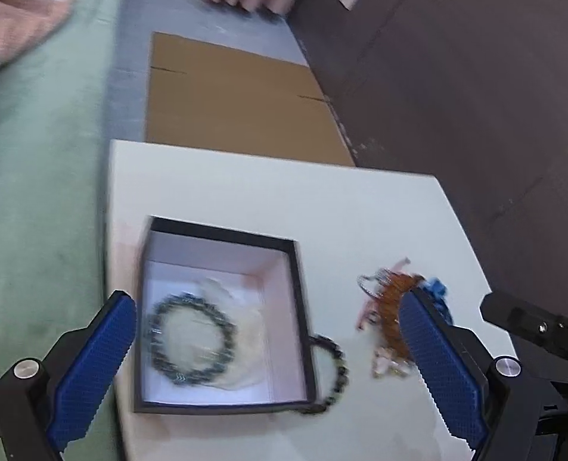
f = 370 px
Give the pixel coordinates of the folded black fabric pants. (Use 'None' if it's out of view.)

None

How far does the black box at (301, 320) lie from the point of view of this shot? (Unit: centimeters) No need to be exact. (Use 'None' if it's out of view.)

approximately 24 centimetres

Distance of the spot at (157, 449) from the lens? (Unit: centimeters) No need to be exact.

approximately 20 centimetres

